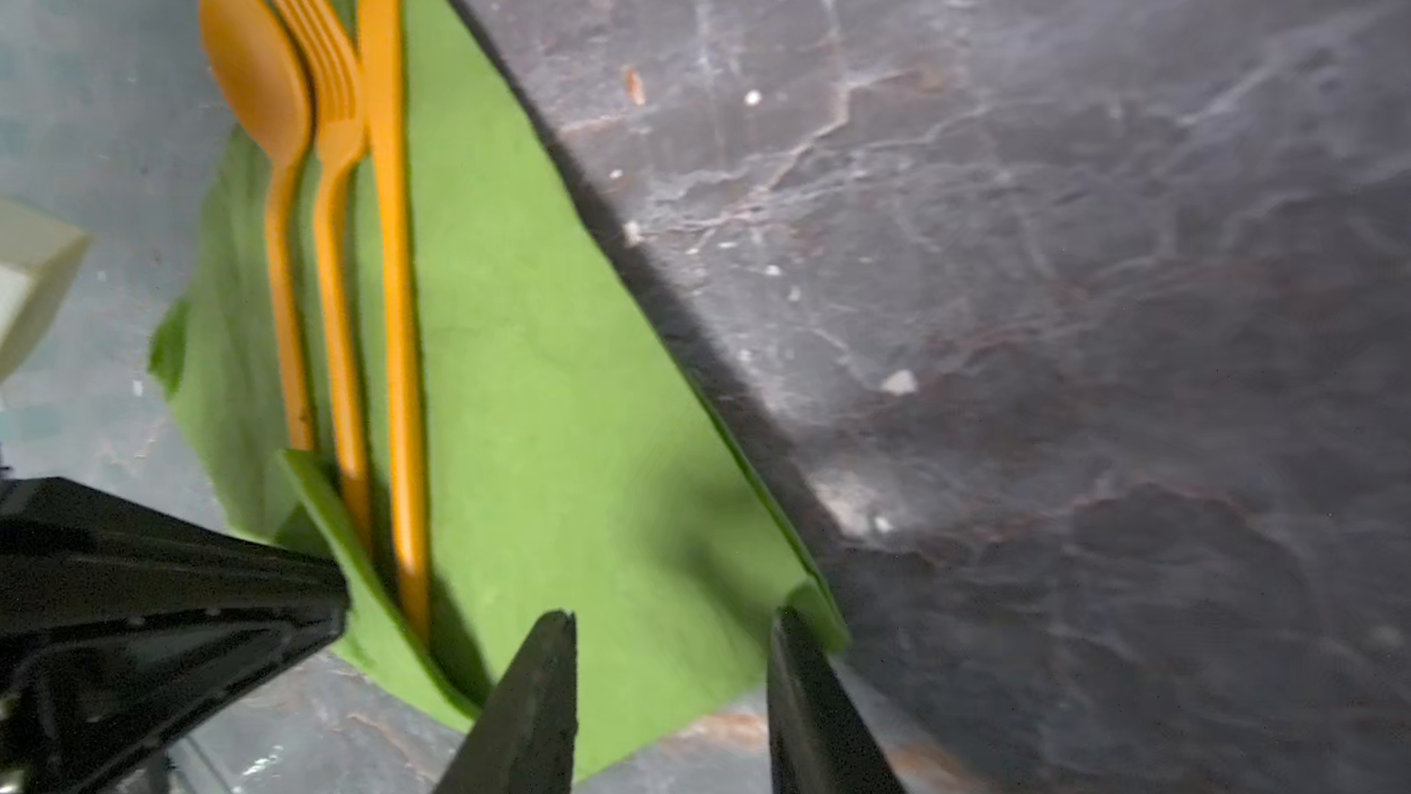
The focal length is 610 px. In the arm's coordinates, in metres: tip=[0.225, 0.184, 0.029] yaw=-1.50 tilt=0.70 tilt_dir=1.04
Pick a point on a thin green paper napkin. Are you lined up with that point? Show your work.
Thin green paper napkin: pixel (605, 510)
Where the gripper would land if it went straight down: (712, 609)
Gap right in the picture ≈ -0.024 m
Gap up in the picture ≈ 0.012 m
Picture right, in the arm's axes = (cos(yaw), sin(yaw)) = (cos(-1.50), sin(-1.50)) = (0.071, -0.997)
Picture up, in the arm's axes = (-sin(yaw), cos(yaw)) = (0.997, 0.071)
Move = gap right × picture right + gap up × picture up = -0.024 × (0.071, -0.997) + 0.012 × (0.997, 0.071) = (0.010, 0.025) m
Target = tip + move = (0.225, 0.184) + (0.010, 0.025) = (0.235, 0.209) m
Distance to move = √(0.010² + 0.025²) = 0.027 m
Lined up (within 0.02 m)? 0.027 ≥ 0.02, so no
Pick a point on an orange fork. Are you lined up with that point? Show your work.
Orange fork: pixel (341, 113)
Where the gripper would land if it went straight down: (712, 609)
Gap right in the picture ≈ -0.107 m
Gap up in the picture ≈ 0.093 m
Picture right, in the arm's axes = (cos(yaw), sin(yaw)) = (cos(-1.50), sin(-1.50)) = (0.071, -0.997)
Picture up, in the arm's axes = (-sin(yaw), cos(yaw)) = (0.997, 0.071)
Move = gap right × picture right + gap up × picture up = -0.107 × (0.071, -0.997) + 0.093 × (0.997, 0.071) = (0.085, 0.113) m
Target = tip + move = (0.225, 0.184) + (0.085, 0.113) = (0.310, 0.297) m
Distance to move = √(0.085² + 0.113²) = 0.141 m
Lined up (within 0.02 m)? 0.141 ≥ 0.02, so no
